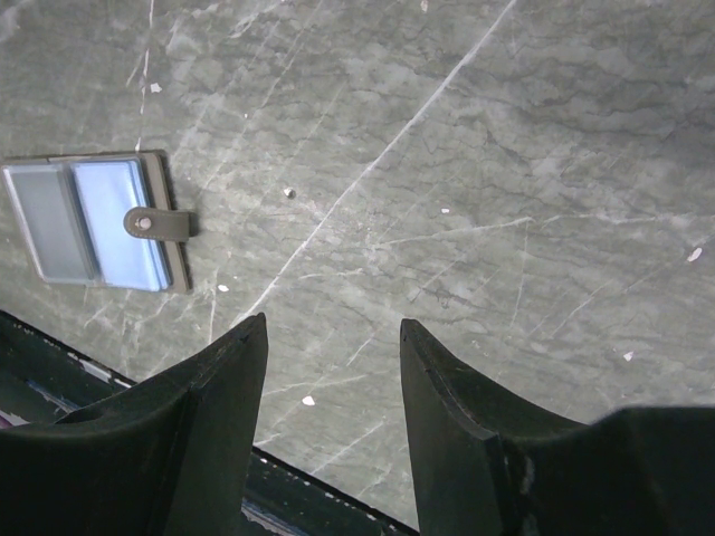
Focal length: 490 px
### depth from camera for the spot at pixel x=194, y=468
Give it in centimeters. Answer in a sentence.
Its depth is about 8.0 centimeters.

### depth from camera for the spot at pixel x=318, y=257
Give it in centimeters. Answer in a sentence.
Its depth is about 31.9 centimeters.

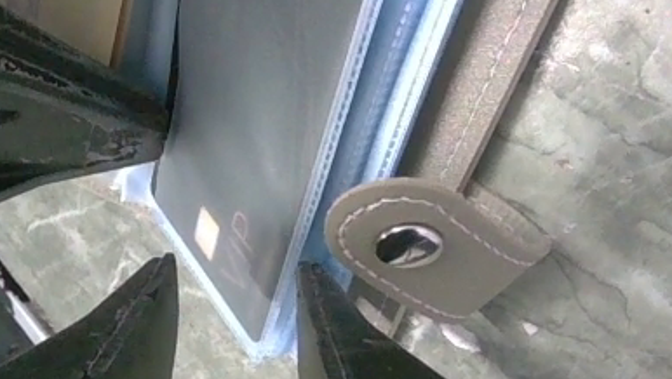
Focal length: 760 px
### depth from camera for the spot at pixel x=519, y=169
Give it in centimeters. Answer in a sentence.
Its depth is about 13.2 centimeters.

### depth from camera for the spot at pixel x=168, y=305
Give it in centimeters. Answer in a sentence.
Its depth is about 13.2 centimeters.

